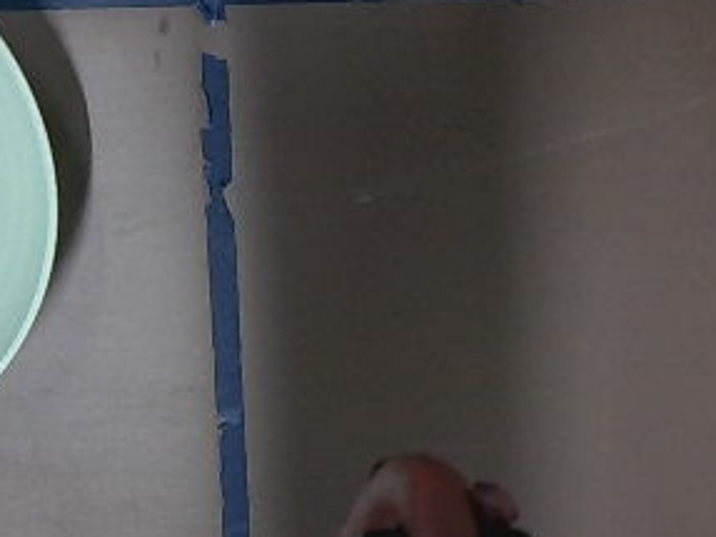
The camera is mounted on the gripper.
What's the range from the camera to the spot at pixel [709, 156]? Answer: 16.2 in
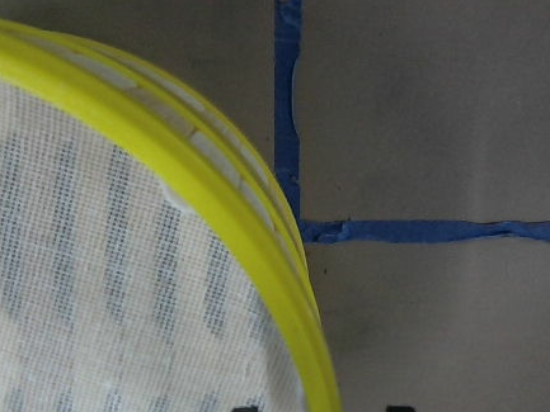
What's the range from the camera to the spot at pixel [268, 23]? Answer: 8.9 in
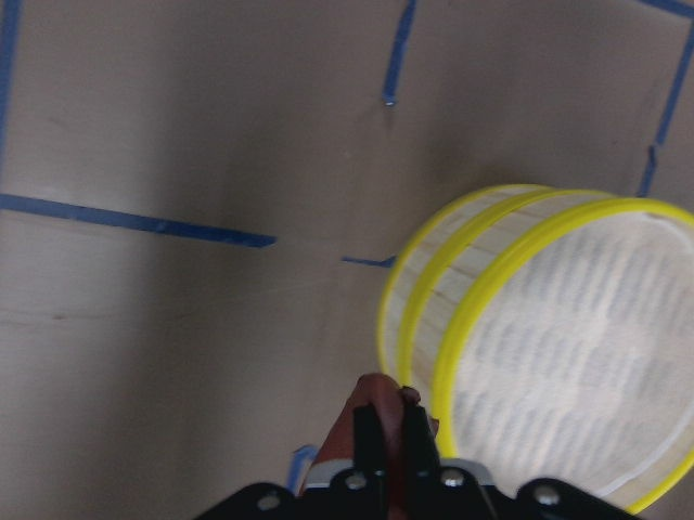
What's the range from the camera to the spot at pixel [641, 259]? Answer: 12.7 in
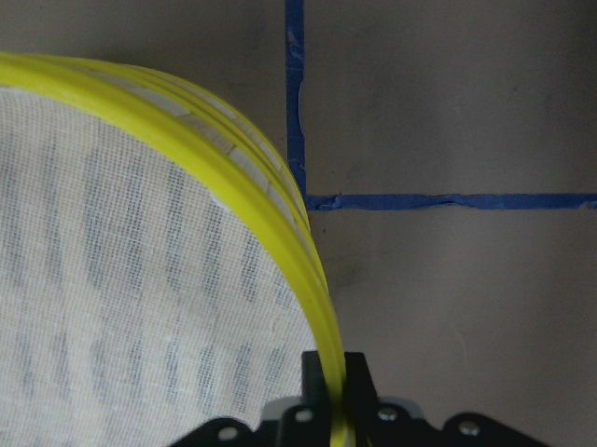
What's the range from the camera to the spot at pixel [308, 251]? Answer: 5.2 in
